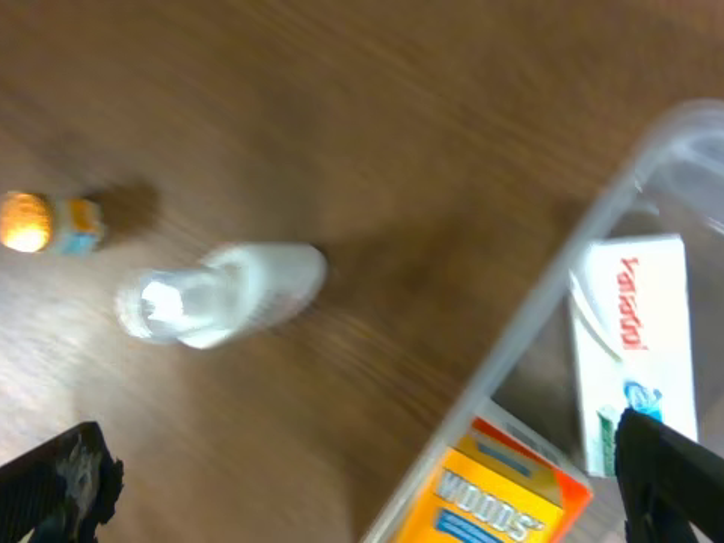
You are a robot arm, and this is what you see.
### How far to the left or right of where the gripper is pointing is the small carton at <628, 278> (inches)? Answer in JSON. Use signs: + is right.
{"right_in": 5.6}

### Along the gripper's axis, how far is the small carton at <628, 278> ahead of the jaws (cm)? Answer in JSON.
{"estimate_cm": 15.0}

